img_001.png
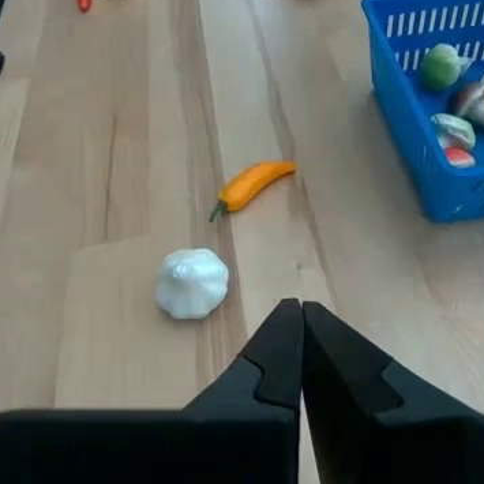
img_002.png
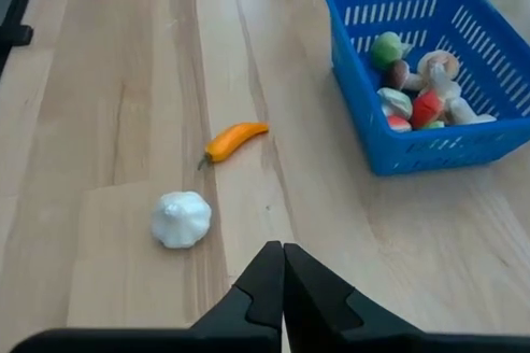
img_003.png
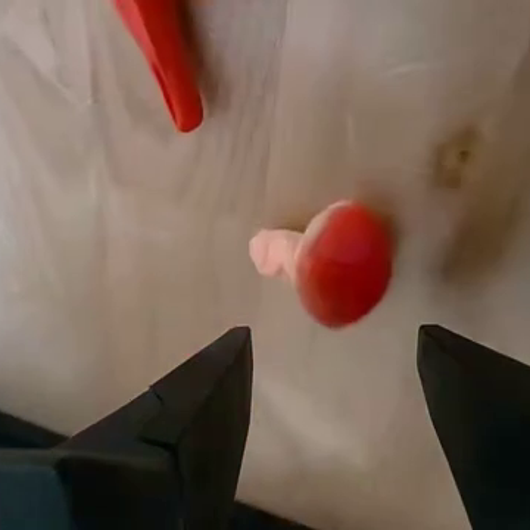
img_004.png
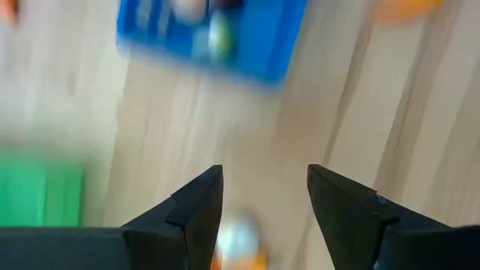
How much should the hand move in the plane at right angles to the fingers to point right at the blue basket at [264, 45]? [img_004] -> Slide 8mm to the right and 59mm up.
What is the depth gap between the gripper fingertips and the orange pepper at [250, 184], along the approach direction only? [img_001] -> 155mm.
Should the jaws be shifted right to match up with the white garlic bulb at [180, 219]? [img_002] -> No.
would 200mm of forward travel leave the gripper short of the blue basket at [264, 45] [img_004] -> No.
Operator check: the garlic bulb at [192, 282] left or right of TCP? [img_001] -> That's left.
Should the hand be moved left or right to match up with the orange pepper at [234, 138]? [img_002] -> I'm going with left.
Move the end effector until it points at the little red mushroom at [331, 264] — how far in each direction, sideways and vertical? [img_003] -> Shift it 1mm to the left and 24mm up.
